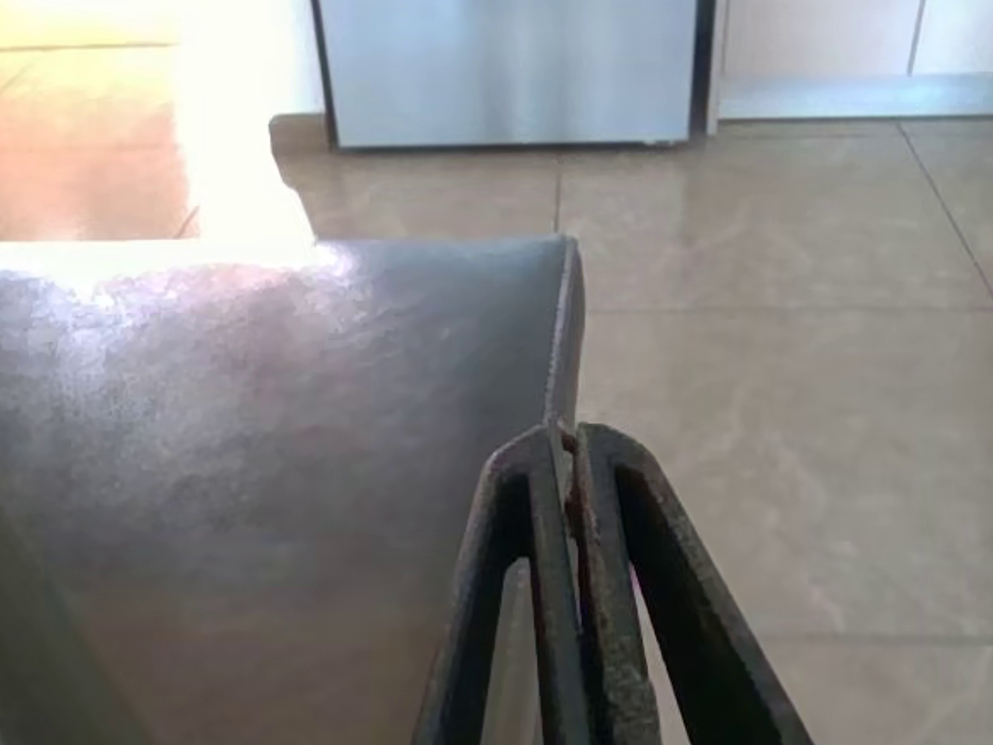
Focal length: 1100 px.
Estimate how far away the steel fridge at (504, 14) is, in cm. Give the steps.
True size ≈ 63.7 cm
Edges: (313, 14), (704, 14)
Size in pixels = 704 - 313 = 391 px
Depth = focal length * true size / size in pixels = 1100 * 63.7 / 391 = 179.2 cm
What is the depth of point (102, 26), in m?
2.608
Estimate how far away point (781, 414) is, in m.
1.318
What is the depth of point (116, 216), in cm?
182.4
